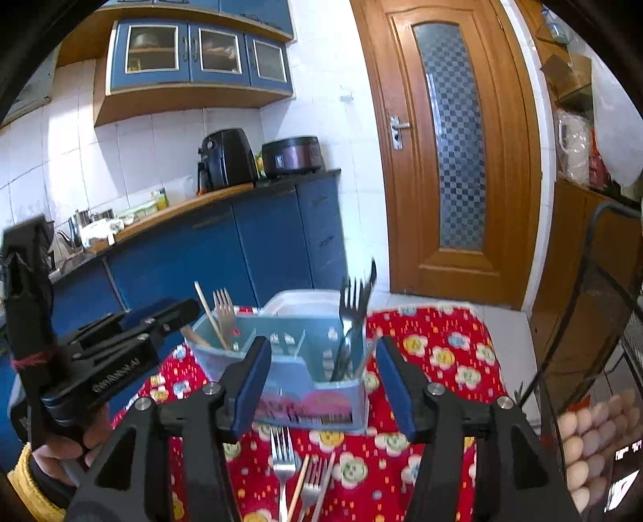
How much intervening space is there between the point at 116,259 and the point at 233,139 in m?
0.720

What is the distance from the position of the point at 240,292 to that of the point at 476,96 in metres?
1.394

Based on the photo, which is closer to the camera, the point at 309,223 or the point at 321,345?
the point at 321,345

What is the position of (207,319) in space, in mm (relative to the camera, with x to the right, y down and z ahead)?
(-140, 50, 277)

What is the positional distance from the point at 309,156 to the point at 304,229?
0.385 meters

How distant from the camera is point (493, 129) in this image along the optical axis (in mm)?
799

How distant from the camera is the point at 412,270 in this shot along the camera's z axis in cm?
137.5

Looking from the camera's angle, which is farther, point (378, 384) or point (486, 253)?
point (486, 253)

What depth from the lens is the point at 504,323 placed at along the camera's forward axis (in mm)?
1069

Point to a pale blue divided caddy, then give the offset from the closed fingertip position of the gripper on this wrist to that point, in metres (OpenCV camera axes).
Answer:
[321,401], offset (-0.002, 0.085, 0.093)

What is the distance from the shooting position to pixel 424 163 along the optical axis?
106.4 cm

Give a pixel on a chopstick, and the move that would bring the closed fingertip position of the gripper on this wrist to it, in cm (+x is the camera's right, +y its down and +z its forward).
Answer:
(299, 485), offset (-2.5, 17.9, 5.9)

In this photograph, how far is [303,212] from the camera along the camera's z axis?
1.134 metres

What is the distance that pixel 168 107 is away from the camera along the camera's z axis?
0.797 m

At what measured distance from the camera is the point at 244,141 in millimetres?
947

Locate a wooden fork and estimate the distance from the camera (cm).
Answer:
(224, 309), 26.1 cm

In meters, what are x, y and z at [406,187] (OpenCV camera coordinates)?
(0.440, -0.477, 1.167)

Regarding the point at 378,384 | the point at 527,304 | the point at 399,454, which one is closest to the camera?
the point at 399,454

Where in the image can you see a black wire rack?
(595, 321)

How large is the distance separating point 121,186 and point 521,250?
196.7cm

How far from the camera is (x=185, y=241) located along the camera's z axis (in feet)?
2.106
